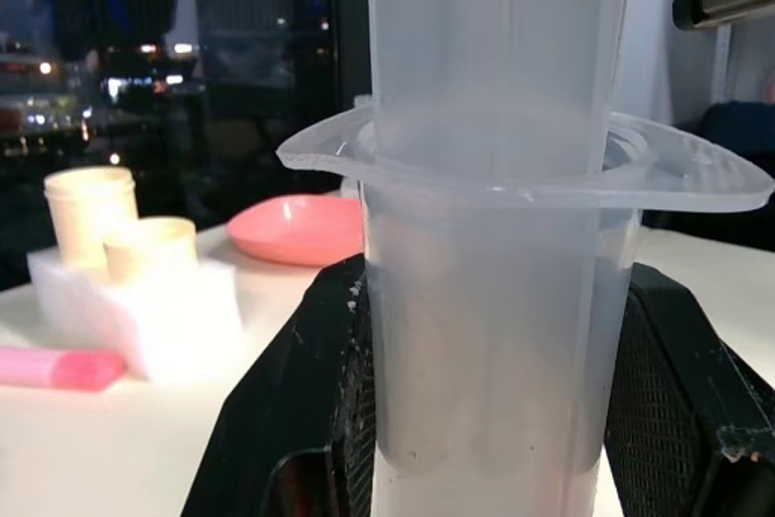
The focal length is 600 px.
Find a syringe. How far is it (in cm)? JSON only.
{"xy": [490, 314], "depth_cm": 7.2}
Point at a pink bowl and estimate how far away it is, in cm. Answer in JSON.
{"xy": [297, 226], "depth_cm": 66.2}
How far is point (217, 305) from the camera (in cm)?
43.3
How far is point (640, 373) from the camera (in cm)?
7.4
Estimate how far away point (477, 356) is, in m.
0.075
